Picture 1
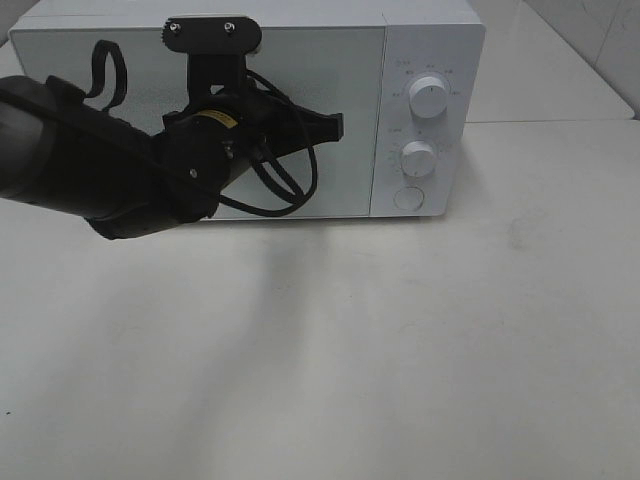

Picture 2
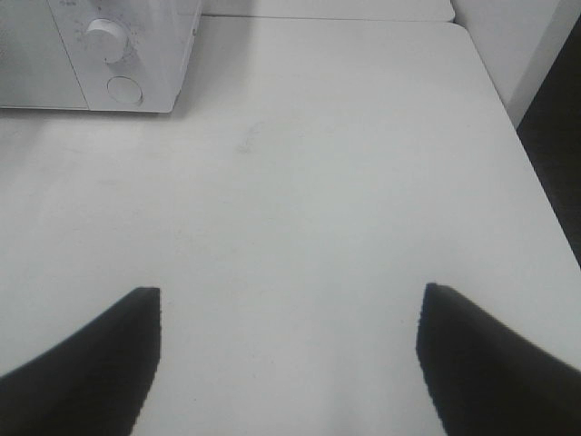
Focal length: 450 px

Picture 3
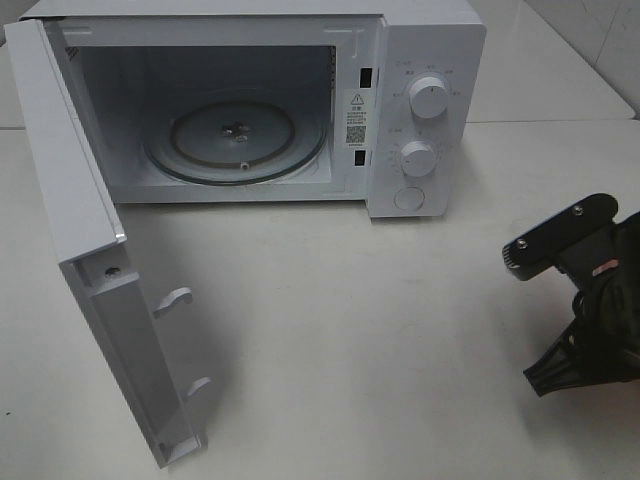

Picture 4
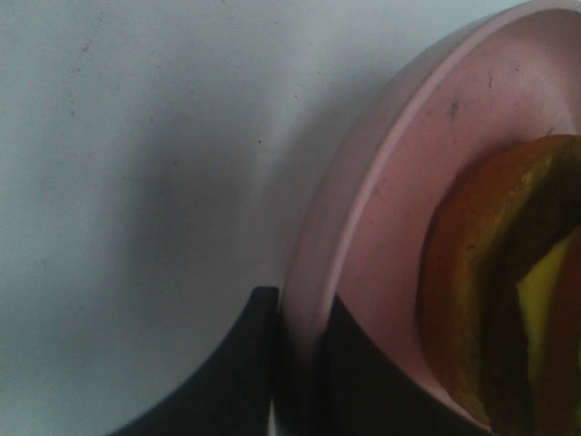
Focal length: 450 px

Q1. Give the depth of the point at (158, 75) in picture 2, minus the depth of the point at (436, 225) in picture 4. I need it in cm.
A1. 33.8 centimetres

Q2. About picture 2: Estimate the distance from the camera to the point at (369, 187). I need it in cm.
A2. 47.2 centimetres

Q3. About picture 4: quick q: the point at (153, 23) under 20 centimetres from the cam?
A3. Yes

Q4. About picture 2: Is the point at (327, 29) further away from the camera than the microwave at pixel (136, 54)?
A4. Yes

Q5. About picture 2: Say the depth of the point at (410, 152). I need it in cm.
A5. 50.9 centimetres

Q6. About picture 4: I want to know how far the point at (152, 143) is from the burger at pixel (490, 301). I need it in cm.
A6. 12.2 centimetres

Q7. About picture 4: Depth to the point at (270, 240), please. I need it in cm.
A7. 19.0 centimetres

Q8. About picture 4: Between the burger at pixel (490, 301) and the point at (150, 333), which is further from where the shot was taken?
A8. The point at (150, 333)

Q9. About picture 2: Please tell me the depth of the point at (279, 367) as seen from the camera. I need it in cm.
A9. 35.0 centimetres

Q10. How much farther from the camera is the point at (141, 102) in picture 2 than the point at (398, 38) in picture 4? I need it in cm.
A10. 27.2 centimetres

